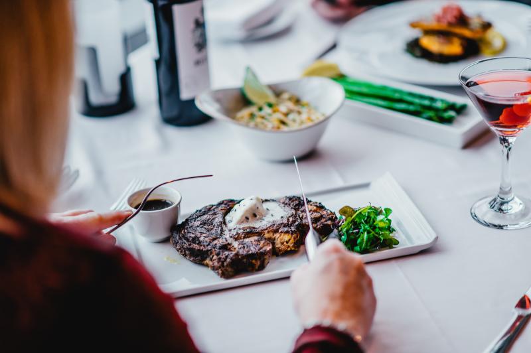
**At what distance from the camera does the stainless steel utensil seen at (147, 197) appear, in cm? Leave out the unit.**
102.1

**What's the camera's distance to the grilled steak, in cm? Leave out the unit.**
99.1

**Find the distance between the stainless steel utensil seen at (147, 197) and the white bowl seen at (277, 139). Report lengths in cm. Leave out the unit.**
21.4

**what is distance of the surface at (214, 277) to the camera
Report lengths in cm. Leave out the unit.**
96.6

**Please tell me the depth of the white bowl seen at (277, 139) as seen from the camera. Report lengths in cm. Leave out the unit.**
115.8

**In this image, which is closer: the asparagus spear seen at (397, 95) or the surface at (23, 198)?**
surface at (23, 198)

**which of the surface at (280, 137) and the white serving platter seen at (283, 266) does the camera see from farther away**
surface at (280, 137)

